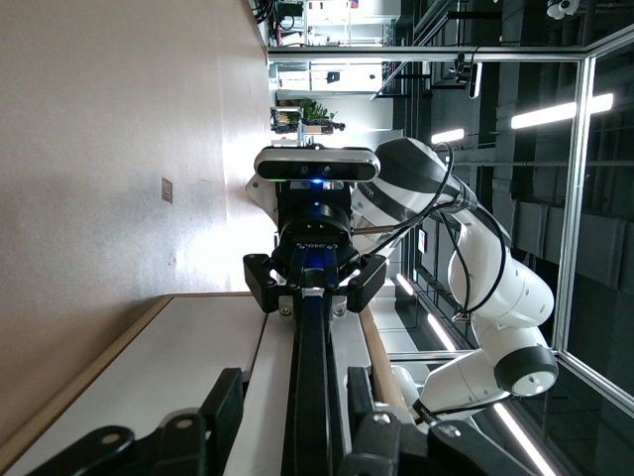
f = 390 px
A string stretched from the point at (573,173) to the point at (22,216) would measure 165.0 cm.
From the lens, the point at (46,216) is about 22.5 cm away.
Comparing the point at (135,332) with the point at (22,273), the object at greater depth is the point at (135,332).
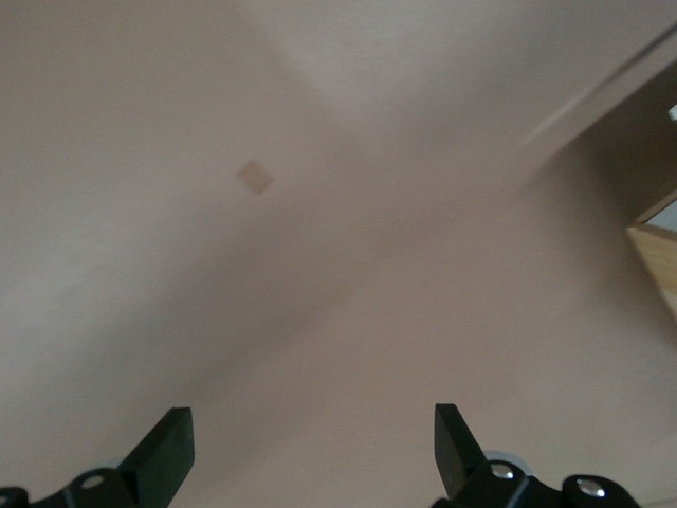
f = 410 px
A string stretched from the point at (303,193) to the point at (112,106) would measure 19.0 cm.
From the lens, the point at (203,104) is about 38.0 cm away.
Comparing the point at (505,131) with the point at (449,441), the object at greater depth is the point at (505,131).
